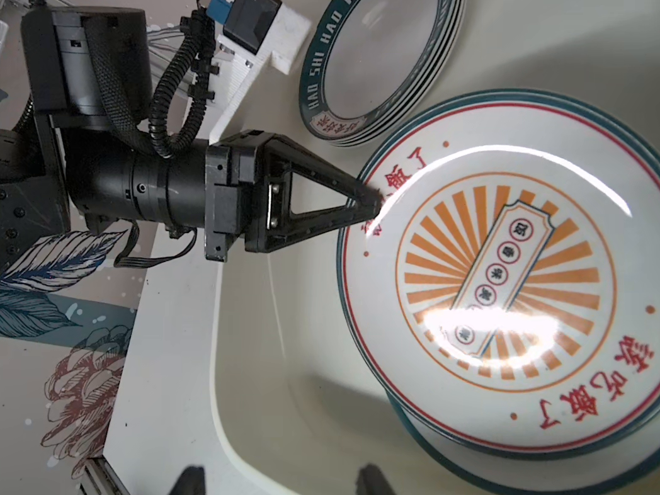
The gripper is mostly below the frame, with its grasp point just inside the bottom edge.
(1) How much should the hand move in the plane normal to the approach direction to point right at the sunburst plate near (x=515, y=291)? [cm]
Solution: 12.8 to the right / 3.6 down
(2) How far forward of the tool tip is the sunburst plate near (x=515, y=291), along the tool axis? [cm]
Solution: 12.9
